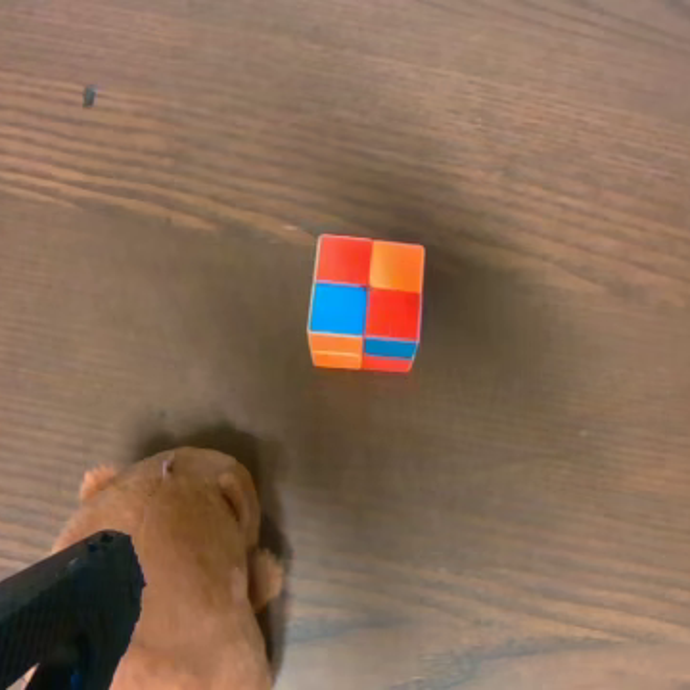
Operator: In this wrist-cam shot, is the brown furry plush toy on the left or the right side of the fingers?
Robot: left
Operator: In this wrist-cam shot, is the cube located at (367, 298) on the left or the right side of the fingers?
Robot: left
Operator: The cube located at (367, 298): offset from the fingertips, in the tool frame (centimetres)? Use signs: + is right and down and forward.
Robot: (-2.6, 3.2, 19.1)
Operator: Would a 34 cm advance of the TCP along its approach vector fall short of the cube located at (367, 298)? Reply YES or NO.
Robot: NO
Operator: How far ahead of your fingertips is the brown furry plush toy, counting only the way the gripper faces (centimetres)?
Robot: 10.6
